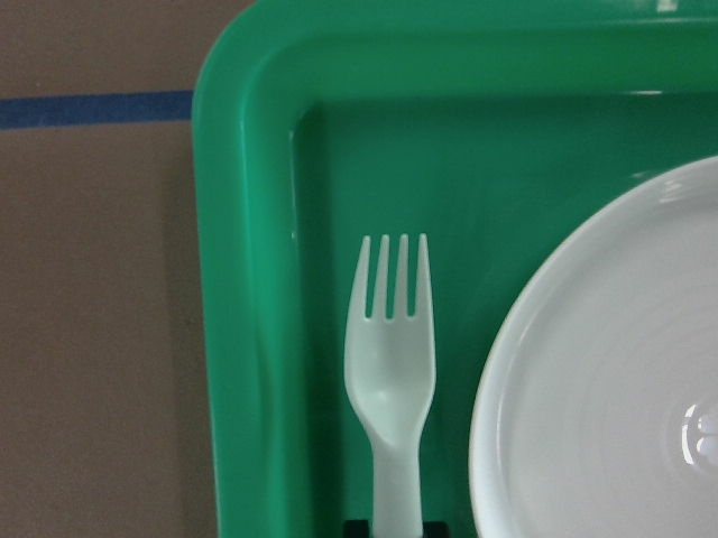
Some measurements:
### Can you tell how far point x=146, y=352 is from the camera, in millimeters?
Approximately 179 mm.

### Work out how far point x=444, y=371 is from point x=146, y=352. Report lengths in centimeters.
Approximately 10.2 cm.

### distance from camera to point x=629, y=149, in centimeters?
Approximately 17.2 cm.

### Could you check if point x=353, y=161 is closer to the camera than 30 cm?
Yep.

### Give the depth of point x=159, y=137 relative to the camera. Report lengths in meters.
Approximately 0.174 m.

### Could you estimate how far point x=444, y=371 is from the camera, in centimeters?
Approximately 17.7 cm.

